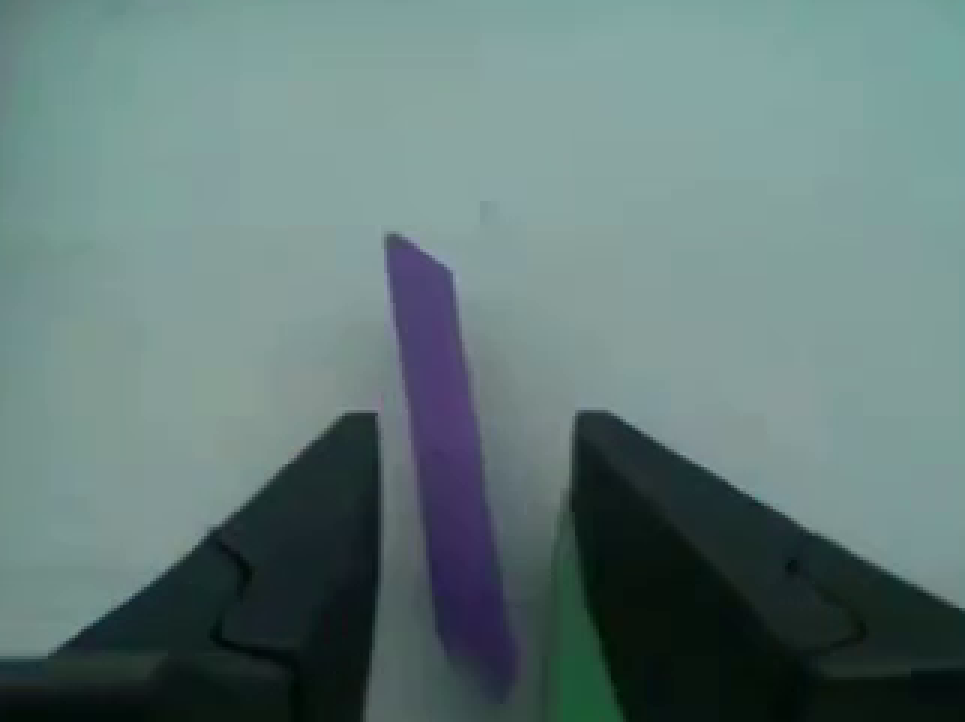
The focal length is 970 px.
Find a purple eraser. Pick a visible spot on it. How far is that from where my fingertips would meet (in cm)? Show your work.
Where the fingertips would meet: pixel (481, 465), depth ≈ 11.0 cm
Purple eraser: pixel (445, 459), depth ≈ 12.2 cm
Forward = object depth − fingertip depth = 12.2 − 11.0 = 1.2 cm
Right of the fingertips ≈ -0.3 cm
Down from the fingertips ≈ 0.2 cm
Distance = √(forward² + right² + down²) = √(1.2² + (-0.3)² + 0.2²) = 1.3 cm
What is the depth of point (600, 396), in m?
0.128
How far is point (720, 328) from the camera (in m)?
0.131
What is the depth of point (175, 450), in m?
0.128
